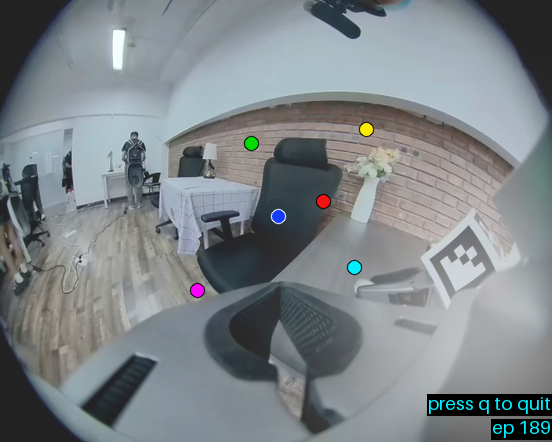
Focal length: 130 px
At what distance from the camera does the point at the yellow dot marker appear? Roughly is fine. From the lens, the point at the yellow dot marker is about 570 millimeters away.
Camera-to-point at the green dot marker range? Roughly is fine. The distance between the camera and the point at the green dot marker comes out to 1037 millimeters.
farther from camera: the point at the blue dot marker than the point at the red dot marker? Yes
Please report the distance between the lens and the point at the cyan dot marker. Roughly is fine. The camera depth at the point at the cyan dot marker is 247 millimeters.
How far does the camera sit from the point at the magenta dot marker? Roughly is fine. Looking through the camera, the point at the magenta dot marker is about 833 millimeters away.
